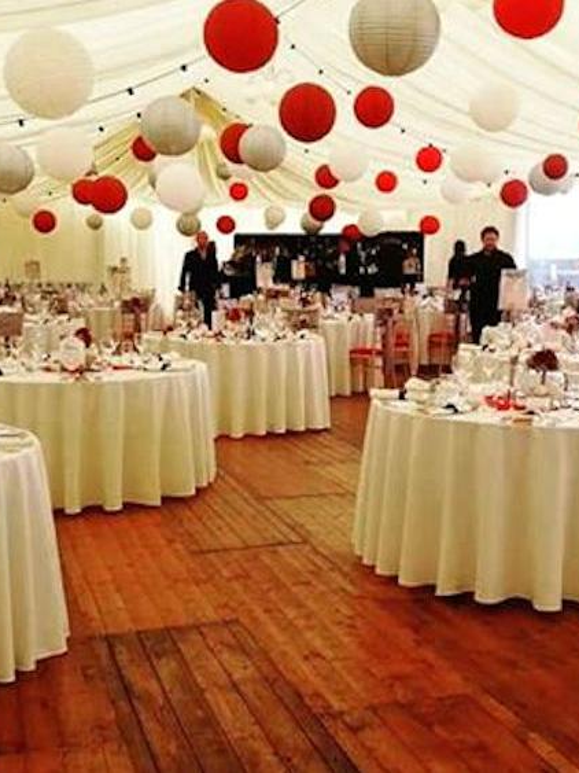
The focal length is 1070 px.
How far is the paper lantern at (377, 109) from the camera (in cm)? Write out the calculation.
Opposite edges: (374, 85), (374, 129)
Actual size: about 28.5 cm
Size in the image = 129 - 85 = 44 px
Depth = focal length * actual size / size in the image = 1070 * 28.5 / 44 = 693.1 cm
